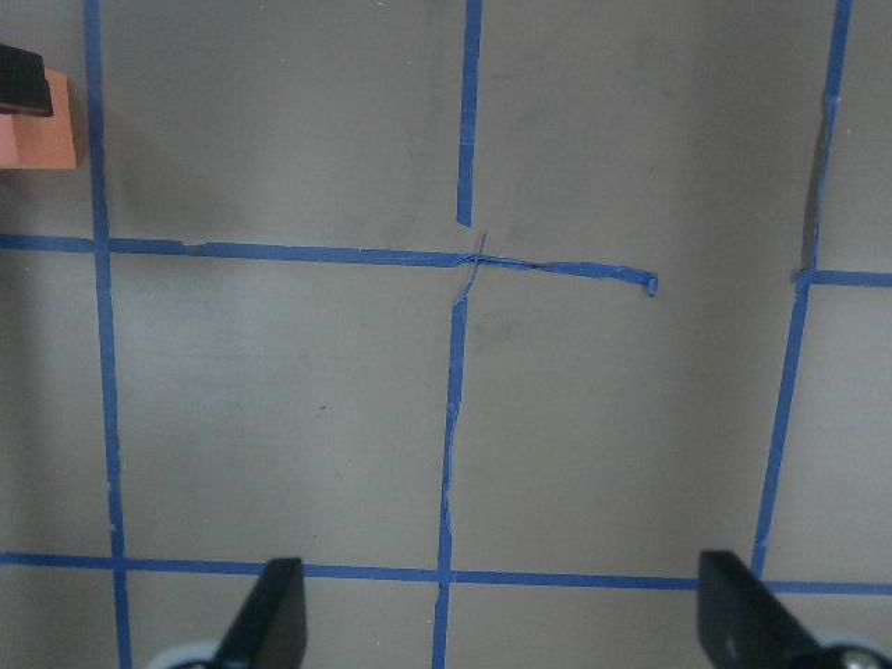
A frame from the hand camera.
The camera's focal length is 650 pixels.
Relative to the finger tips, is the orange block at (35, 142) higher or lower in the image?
higher
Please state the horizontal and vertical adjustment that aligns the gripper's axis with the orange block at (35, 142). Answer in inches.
left 10.2 in; up 5.9 in
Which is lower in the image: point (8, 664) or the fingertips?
point (8, 664)
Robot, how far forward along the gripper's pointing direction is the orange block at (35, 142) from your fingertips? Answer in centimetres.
23.7 cm
